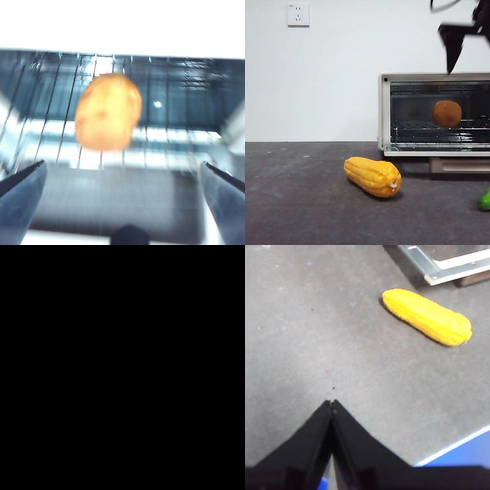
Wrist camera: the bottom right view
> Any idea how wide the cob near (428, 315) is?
44 mm
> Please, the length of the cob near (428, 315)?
134 mm
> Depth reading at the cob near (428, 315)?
406 mm
